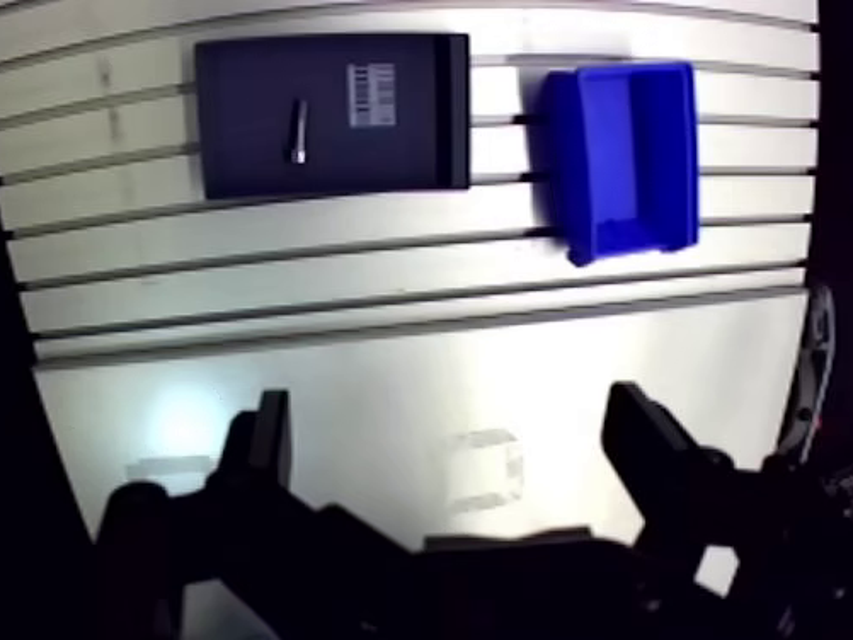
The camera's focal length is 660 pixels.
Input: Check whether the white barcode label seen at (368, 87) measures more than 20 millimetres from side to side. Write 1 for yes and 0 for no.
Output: 1
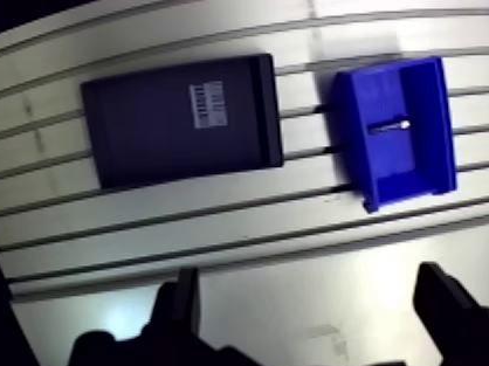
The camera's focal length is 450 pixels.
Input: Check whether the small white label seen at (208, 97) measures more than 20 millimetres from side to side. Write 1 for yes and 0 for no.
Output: 1
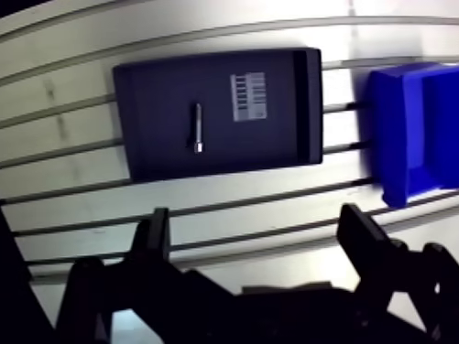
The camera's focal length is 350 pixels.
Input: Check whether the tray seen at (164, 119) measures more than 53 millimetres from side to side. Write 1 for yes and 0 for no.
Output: 1
